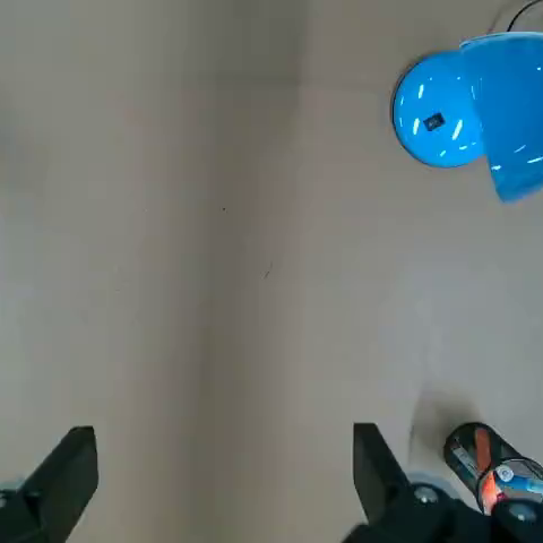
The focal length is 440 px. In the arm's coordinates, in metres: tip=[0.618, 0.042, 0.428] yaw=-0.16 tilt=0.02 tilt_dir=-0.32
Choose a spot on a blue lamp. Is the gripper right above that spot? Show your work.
Blue lamp: at (520, 98)
Where the gripper would land: (239, 276)
Gap right in the image ≈ 0.162 m
Gap up in the image ≈ 0.140 m
Image right, in the arm's axes = (cos(yaw), sin(yaw)) = (cos(-0.16), sin(-0.16)) = (0.987, -0.159)
Image up, in the arm's axes = (-sin(yaw), cos(yaw)) = (0.159, 0.987)
Move = gap right × image right + gap up × image up = 0.162 × (0.987, -0.159) + 0.140 × (0.159, 0.987) = (0.182, 0.112) m
Target = tip + move = (0.618, 0.042) + (0.182, 0.112) = (0.800, 0.154) m
Length of the move = √(0.182² + 0.112²) = 0.214 m
Lined up (within 0.02 m)? 0.214 ≥ 0.02, so no
